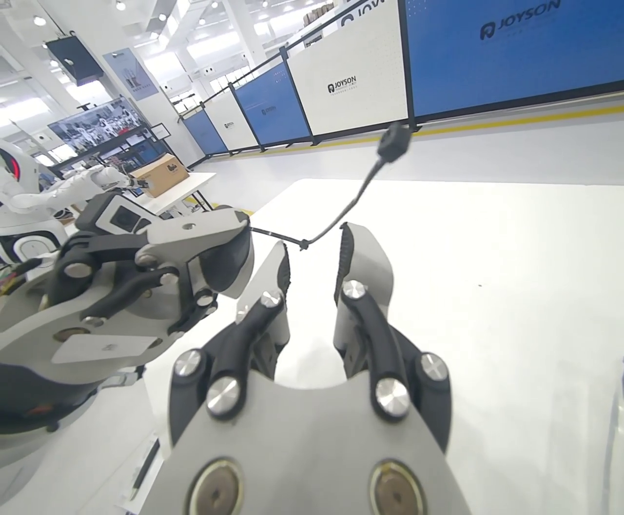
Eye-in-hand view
> In this picture, how far from the camera is the cardboard box at (160, 177)? Roughly is fine.
I'd estimate 1.5 meters.
> In this picture, how far from the camera is the spot at (518, 241)? Roughly is fine.
I'd estimate 0.3 meters.
> In this picture, how far from the camera is the spot at (84, 77)? Roughly is fine.
I'd estimate 3.7 meters.
> In this picture, how far from the camera is the spot at (412, 172)? Roughly is fine.
I'd estimate 1.7 meters.
> In this picture, how far from the camera is the spot at (235, 49)? Roughly is fine.
I'd estimate 4.6 meters.
> In this picture, how far from the camera is the spot at (573, 156)? Roughly is fine.
I'd estimate 1.2 meters.
> Which is closer to where the photo was taken from, the spot at (536, 474) or the spot at (483, 55)?
The spot at (536, 474).
